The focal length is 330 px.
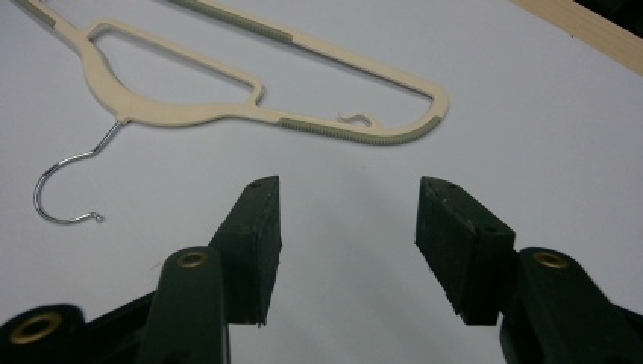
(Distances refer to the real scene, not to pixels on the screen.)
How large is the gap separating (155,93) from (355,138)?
155 mm

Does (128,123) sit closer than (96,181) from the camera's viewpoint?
No

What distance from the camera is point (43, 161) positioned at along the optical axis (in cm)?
21.7

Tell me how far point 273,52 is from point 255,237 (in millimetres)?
236

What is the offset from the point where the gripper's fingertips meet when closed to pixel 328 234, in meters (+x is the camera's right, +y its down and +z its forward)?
(-0.004, 0.026, 0.094)

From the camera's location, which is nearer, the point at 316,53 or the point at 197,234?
the point at 197,234

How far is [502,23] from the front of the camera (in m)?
0.309

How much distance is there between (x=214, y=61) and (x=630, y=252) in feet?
1.053

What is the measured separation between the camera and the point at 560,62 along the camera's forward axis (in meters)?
0.287

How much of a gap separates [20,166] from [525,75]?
385mm

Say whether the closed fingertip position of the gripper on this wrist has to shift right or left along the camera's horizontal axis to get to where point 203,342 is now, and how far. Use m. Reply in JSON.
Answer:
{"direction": "left", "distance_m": 0.026}

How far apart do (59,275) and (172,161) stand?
0.296ft

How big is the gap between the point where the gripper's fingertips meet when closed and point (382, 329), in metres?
0.107

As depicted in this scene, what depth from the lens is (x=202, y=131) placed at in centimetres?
23.5

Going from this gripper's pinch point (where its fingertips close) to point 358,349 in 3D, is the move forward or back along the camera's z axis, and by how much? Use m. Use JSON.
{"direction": "forward", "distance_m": 0.065}

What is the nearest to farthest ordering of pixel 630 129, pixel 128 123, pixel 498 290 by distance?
pixel 498 290
pixel 128 123
pixel 630 129

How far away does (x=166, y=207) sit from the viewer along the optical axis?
0.208 metres

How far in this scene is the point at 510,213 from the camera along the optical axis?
219 mm

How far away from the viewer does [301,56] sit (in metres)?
0.274

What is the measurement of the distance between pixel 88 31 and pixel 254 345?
0.281 metres

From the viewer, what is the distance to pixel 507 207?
0.724 ft

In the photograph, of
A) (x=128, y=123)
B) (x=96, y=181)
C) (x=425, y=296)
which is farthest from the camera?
(x=128, y=123)

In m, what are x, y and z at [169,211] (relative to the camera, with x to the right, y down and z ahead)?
(-0.096, 0.019, 0.207)

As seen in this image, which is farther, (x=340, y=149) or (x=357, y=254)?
(x=340, y=149)

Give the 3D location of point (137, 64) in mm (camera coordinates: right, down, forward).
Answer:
(-146, -93, 260)

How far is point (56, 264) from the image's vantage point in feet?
0.620

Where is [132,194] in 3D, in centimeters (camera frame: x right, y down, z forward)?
(-12.1, 0.9, 21.1)
